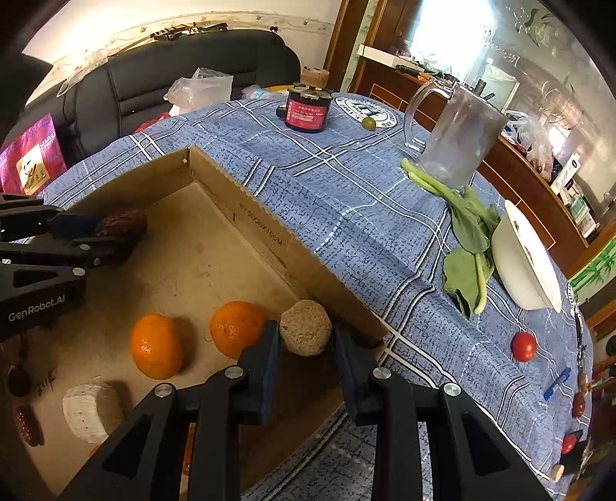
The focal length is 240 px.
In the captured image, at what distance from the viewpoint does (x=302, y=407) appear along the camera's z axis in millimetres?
115

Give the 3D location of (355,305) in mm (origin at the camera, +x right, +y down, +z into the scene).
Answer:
(26, 20, 115)

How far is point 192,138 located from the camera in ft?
0.70

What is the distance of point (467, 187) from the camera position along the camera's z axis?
0.27 meters

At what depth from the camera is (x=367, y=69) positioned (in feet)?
2.57

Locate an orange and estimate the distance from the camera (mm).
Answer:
(235, 328), 108 mm

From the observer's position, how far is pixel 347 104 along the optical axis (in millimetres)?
360

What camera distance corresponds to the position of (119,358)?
4.04 inches

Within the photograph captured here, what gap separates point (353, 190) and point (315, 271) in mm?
138

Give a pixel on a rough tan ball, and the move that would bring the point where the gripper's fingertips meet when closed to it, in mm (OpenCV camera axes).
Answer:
(306, 328), offset (0, -6, -17)

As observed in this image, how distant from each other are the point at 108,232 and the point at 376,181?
0.851 ft

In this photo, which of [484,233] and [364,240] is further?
[484,233]

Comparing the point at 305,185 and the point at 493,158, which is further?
the point at 493,158

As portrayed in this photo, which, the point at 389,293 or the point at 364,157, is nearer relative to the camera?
the point at 389,293

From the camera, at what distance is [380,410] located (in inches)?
2.50

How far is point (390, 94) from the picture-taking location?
0.76 metres

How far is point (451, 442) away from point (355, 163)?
0.896 ft

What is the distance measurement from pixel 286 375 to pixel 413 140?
31.5 centimetres

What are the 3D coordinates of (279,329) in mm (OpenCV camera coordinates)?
(-13, 32, 116)
